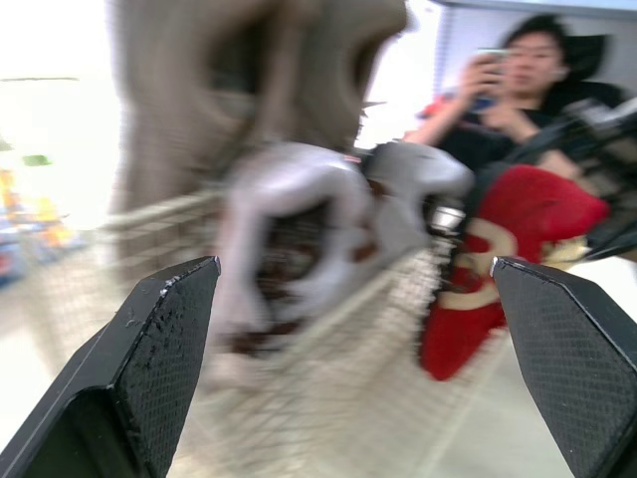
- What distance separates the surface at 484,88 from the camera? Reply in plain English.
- It's roughly 97cm from the lens.
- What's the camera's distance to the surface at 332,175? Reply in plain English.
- It's about 14cm away.
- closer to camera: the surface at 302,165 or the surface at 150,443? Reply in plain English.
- Going with the surface at 150,443.
